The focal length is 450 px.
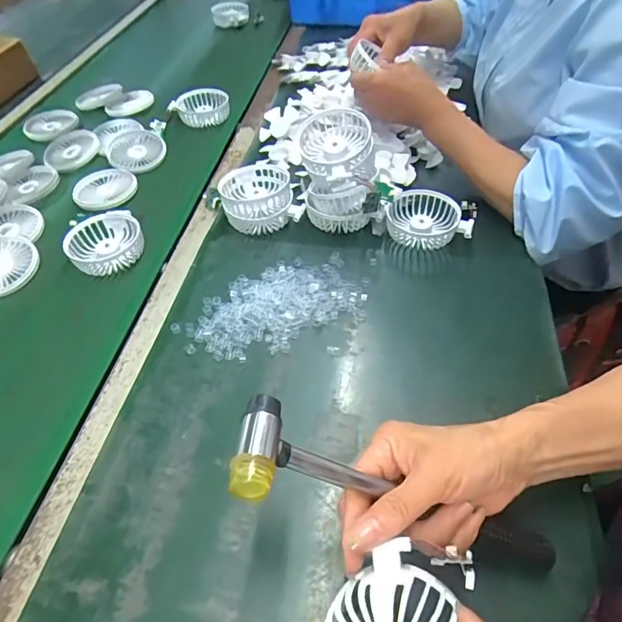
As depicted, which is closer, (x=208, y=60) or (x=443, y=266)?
(x=443, y=266)

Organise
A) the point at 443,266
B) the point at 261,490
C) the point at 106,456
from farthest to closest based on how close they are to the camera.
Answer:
the point at 443,266
the point at 106,456
the point at 261,490

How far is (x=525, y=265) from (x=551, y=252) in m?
0.032

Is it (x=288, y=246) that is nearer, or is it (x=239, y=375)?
(x=239, y=375)

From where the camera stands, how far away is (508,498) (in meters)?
0.295

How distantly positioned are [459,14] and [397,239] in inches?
18.34

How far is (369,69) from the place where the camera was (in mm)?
609

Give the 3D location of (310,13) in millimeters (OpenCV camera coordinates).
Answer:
(0, -672, 1018)

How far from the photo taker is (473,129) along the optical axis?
22.17 inches

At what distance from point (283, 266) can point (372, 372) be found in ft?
0.553

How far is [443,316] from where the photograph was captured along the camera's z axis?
0.486 m

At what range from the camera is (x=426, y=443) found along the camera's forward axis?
28.5cm

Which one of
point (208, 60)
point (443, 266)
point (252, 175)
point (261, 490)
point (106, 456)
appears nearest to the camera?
point (261, 490)

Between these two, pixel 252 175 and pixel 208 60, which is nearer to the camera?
pixel 252 175

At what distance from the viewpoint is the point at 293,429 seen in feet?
1.313

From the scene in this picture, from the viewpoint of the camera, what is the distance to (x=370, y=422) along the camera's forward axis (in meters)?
0.406

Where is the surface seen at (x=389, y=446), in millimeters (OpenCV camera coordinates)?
(52, 88, 293)

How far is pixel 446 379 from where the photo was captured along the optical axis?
436 millimetres

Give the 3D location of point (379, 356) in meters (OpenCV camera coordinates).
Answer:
(0.069, 0.046, 0.452)

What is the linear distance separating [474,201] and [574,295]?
0.262m

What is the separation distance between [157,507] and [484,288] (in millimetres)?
398

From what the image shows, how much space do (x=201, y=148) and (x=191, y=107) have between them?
0.111 meters

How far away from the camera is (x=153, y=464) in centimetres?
38.6
